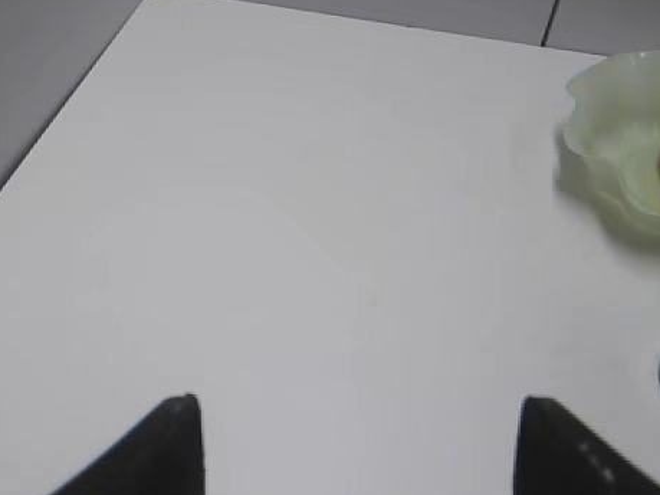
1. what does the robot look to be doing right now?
it's hard to tell, since the gripper is open over a mostly bare white surface and isn't holding anything.
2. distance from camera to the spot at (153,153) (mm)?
533 mm
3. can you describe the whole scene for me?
a plain white surface fills most of the view, with a grey area beyond its far and left edges. a pale green, scalloped-looking dish is cut off by the right edge, and a tiny bit of something dark shows below it. two dark gripper fingertips poke in from the bottom, spread apart with nothing between them.
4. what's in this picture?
a mostly empty white tabletop seen from above, with a pale green wavy-edged dish partly in view at the right and two dark gripper fingers at the bottom.
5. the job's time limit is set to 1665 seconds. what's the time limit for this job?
the time limit is 1665 seconds.
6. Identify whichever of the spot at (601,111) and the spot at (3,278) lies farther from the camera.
the spot at (601,111)
